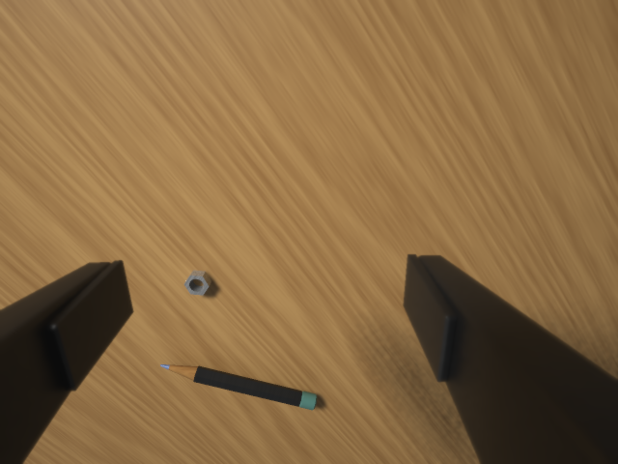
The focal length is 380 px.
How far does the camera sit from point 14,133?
202 mm

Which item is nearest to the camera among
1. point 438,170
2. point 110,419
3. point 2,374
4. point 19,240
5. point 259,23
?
point 2,374

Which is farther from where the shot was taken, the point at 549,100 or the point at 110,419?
the point at 110,419

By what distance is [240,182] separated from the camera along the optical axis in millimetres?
210

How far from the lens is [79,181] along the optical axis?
0.211 m

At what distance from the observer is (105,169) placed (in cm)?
20.9

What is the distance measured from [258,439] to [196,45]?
0.855ft

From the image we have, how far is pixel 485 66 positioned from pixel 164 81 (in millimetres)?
158

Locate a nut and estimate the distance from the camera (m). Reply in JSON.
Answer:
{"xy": [193, 286], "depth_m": 0.231}

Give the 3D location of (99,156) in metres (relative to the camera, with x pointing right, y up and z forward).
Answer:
(-0.112, 0.041, 0.206)

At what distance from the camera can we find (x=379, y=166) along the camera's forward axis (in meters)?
0.205

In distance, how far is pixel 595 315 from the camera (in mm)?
237

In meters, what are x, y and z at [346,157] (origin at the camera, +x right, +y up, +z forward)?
(0.020, 0.040, 0.204)

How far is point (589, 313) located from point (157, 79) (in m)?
0.282

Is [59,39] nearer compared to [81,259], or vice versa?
[59,39]

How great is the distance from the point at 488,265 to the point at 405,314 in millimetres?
57

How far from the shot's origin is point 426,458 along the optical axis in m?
0.286

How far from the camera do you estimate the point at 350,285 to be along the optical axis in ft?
0.762

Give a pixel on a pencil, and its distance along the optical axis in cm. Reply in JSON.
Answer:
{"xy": [246, 386], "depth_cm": 25.2}
